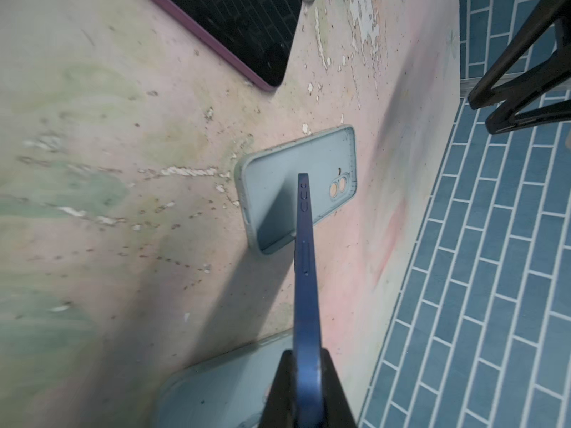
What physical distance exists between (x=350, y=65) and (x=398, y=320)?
52.3 cm

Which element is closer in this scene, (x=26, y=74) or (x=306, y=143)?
(x=26, y=74)

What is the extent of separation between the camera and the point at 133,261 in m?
0.133

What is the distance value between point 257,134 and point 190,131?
0.159 ft

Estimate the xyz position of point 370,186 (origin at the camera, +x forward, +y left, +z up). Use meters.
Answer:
(0.332, -0.120, 0.035)

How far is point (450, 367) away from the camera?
456 millimetres

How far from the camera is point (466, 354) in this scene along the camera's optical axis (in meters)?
0.450

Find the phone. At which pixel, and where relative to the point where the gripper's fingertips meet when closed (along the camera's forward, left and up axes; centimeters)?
(304, 259), offset (1.6, -0.3, 3.5)

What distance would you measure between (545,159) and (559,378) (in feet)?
1.361

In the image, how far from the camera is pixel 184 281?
15.5 centimetres

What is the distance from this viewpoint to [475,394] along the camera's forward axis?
0.420 meters

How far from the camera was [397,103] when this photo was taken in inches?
13.50

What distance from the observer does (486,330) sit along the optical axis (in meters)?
0.446

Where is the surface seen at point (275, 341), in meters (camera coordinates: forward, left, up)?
(0.234, 0.009, -0.118)

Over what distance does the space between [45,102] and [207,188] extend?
0.242ft

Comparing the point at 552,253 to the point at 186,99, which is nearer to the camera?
the point at 186,99

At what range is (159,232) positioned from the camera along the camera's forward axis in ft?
0.457

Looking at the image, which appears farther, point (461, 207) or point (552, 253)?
point (461, 207)
